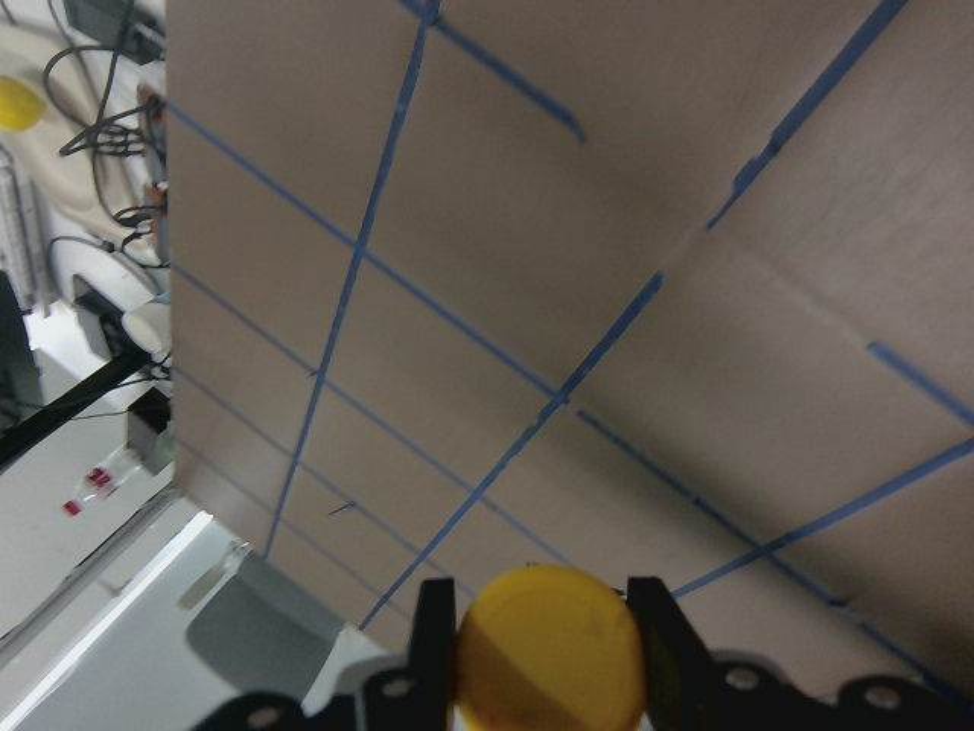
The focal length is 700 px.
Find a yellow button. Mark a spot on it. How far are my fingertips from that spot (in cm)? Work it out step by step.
Where the fingertips would meet: at (543, 625), depth ≈ 16.0 cm
Yellow button: at (22, 107), depth ≈ 96.9 cm
Forward = object depth - fingertip depth = 96.9 - 16.0 = 80.9 cm
Right of the fingertips ≈ -66.8 cm
Down from the fingertips ≈ -41.2 cm
Straight-line distance = √(forward² + right² + down²) = √(80.9² + (-66.8)² + (-41.2)²) = 112.7 cm
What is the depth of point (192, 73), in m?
0.64
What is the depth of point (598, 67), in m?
0.45
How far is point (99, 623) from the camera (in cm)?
219.5
